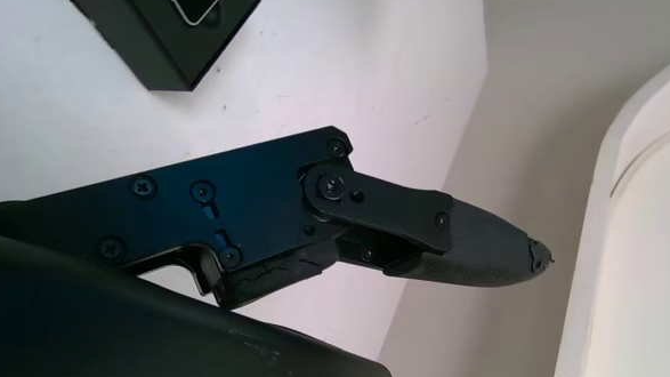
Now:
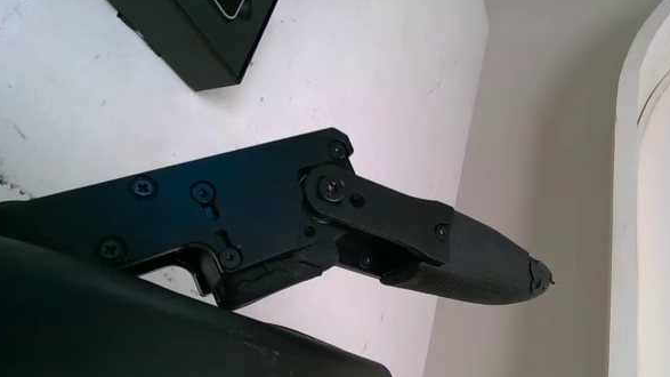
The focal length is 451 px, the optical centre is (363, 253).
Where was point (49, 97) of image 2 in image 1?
out of view
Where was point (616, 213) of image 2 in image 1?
[574, 275]
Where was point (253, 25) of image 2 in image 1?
[219, 34]
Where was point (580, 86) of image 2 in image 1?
[565, 143]
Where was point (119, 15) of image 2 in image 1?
[72, 0]
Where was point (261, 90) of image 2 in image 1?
[227, 98]
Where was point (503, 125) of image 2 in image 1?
[486, 167]
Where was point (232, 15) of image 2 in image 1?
[194, 21]
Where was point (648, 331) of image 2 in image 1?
out of view
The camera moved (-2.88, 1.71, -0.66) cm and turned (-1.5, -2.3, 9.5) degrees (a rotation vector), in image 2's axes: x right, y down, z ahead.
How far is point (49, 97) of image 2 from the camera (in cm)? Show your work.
Same point in image 1: out of view, so can't triangulate
Depth ≈ 21.1 cm
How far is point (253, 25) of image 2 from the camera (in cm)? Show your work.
Same point in image 1: (219, 34)
Lens distortion: small
With the camera's turn undone = (219, 34) rotated by (1.5, 2.3, -9.5) degrees = (202, 48)
Shift in x = 202 - 253 = -51 px
Pixels from centre = 202 - 363 = -161 px
Depth = (focal length · move right - pixels from centre · move ahead) / shift = (451 · (-2.88) - (-161) · (-0.66)) / (-51) = (-1298.88 - 106.26) / (-51) = -1405.14 / (-51) = 27.6 cm
